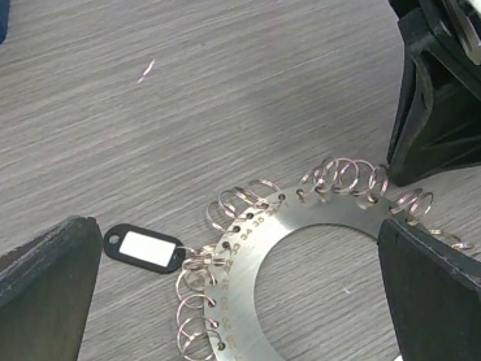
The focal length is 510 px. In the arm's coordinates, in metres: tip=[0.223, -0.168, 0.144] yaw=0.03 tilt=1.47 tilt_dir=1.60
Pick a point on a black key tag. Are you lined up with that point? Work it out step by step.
Black key tag: at (135, 246)
Where the gripper would land if it went straight down: (241, 350)
Offset right in the image ~ -0.059 m
Offset up in the image ~ 0.057 m
Image right, in the arm's axes = (cos(yaw), sin(yaw)) = (cos(0.03), sin(0.03)) = (1.000, 0.030)
Image up, in the arm's axes = (-sin(yaw), cos(yaw)) = (-0.030, 1.000)
Move = offset right * image right + offset up * image up = -0.059 * (1.000, 0.030) + 0.057 * (-0.030, 1.000) = (-0.061, 0.055) m
Goal = tip + move = (0.223, -0.168) + (-0.061, 0.055) = (0.162, -0.113) m
Distance to move = sqrt((-0.061)**2 + 0.055**2) = 0.082 m
Lined up (within 0.02 m)? 0.082 >= 0.02, so no
